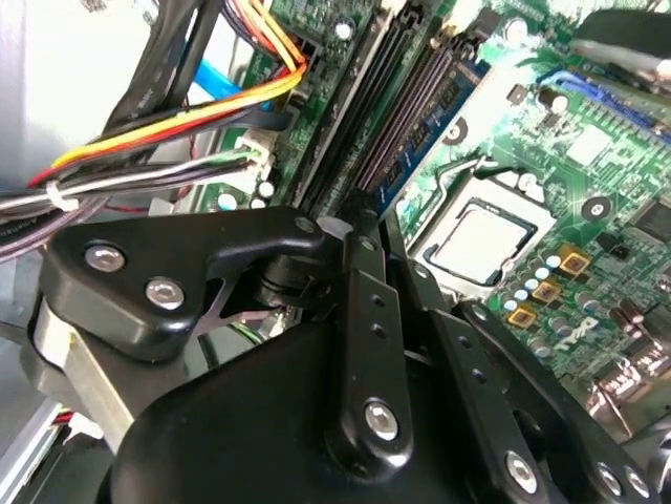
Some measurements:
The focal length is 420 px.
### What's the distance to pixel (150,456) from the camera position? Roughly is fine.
Approx. 5 centimeters.

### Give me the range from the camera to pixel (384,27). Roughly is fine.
Approx. 12 centimeters.

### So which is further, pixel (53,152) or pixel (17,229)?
Pixel (53,152).

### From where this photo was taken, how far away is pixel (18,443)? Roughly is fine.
Approx. 12 centimeters.

